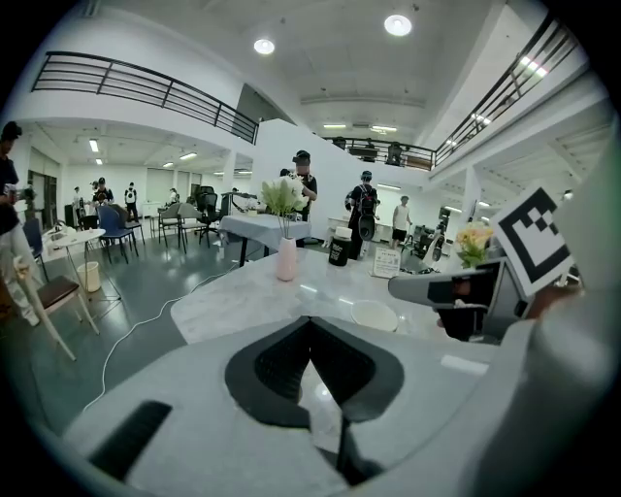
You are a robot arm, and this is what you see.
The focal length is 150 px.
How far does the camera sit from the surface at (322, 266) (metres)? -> 0.58 m
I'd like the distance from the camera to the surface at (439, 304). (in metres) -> 0.10 m
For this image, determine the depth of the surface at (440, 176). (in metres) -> 3.10 m
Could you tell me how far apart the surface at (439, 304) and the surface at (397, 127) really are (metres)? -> 6.60 m
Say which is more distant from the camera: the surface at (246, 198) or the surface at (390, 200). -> the surface at (390, 200)
